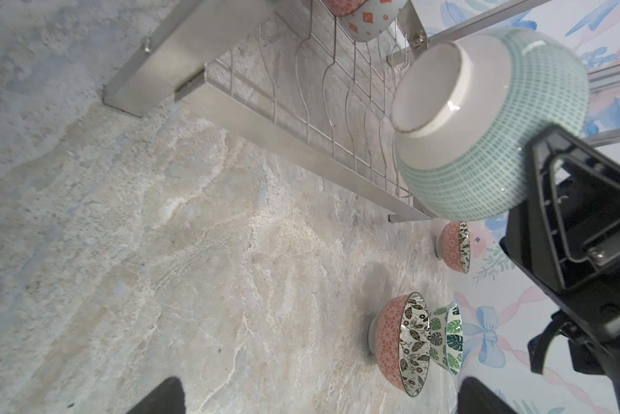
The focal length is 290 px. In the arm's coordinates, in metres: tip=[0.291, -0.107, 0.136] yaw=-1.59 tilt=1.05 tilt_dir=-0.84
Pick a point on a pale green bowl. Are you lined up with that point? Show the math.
Pale green bowl: pixel (493, 124)
Going straight down, the gripper lands at: (153, 341)
Gap right in the image ≈ 0.078 m
Gap up in the image ≈ 0.106 m
Image right, in the arm's axes = (cos(yaw), sin(yaw)) = (cos(-1.59), sin(-1.59)) = (-0.019, -1.000)
Image up, in the arm's axes = (-sin(yaw), cos(yaw)) = (1.000, -0.019)
Move = gap right × image right + gap up × image up = 0.078 × (-0.019, -1.000) + 0.106 × (1.000, -0.019) = (0.105, -0.080) m
Target = tip + move = (0.291, -0.107) + (0.105, -0.080) = (0.396, -0.187) m
Length of the move = √(0.105² + (-0.080)²) = 0.132 m
Lined up (within 0.02 m)? 0.132 ≥ 0.02, so no
